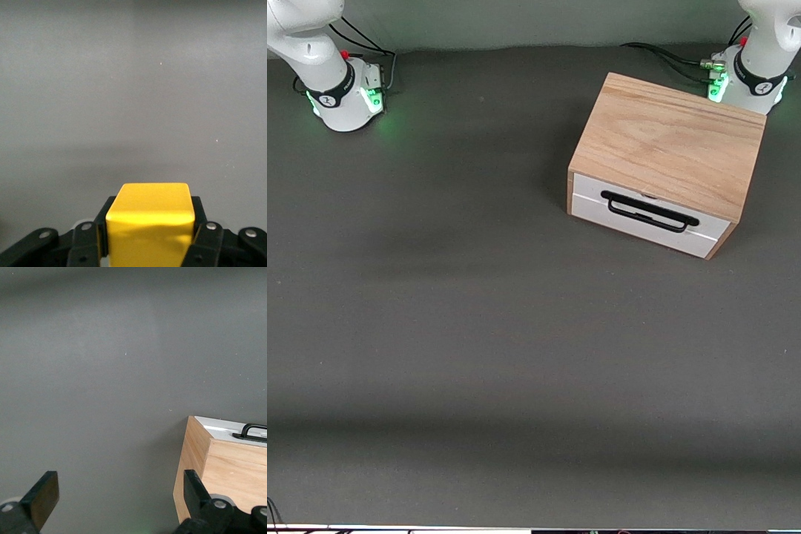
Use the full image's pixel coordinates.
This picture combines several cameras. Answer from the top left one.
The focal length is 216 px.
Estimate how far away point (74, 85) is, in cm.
52.1
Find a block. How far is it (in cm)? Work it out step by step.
Location: (150, 222)
Edges: (106, 224), (194, 224)
Apparent size = 194 − 106 = 88 px
Actual size ≈ 4.8 cm
Depth = focal length × actual size ÷ apparent size = 216 × 4.8 ÷ 88 = 11.8 cm
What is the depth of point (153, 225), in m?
0.115
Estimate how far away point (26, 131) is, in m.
0.550
